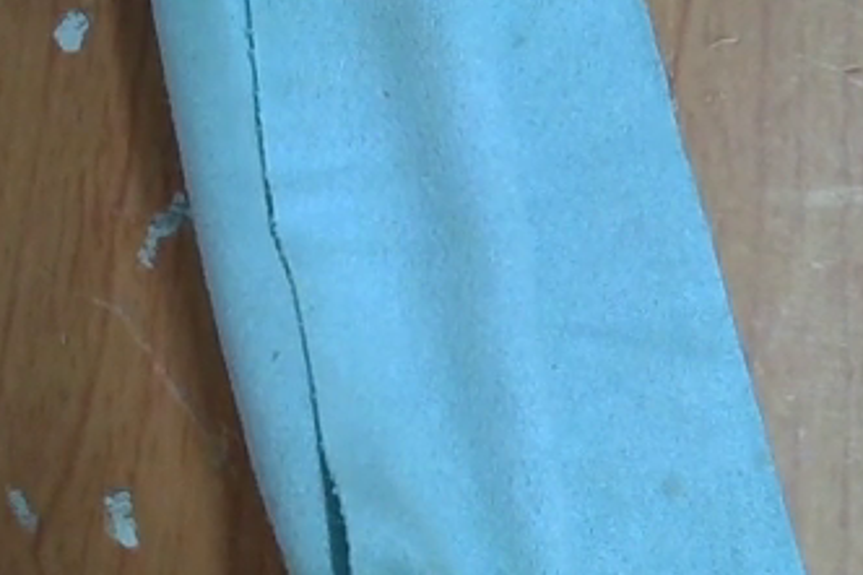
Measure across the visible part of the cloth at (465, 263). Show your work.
Physical size ≈ 5.5 cm
Edges: (222, 331), (698, 199)
Apparent size = sqrt((698 - 222)^2 + (331 - 199)^2) = 494 px
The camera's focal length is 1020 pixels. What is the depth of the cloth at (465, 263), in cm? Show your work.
Depth = focal length * physical size / apparent size = 1020 * 5.5 / 494 = 11.4 cm
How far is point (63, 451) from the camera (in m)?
0.114
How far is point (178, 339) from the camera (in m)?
0.115
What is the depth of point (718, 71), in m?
0.117
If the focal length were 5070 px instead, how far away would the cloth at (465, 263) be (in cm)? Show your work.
Depth = focal length * physical size / apparent size = 5070 * 5.5 / 494 = 56.4 cm
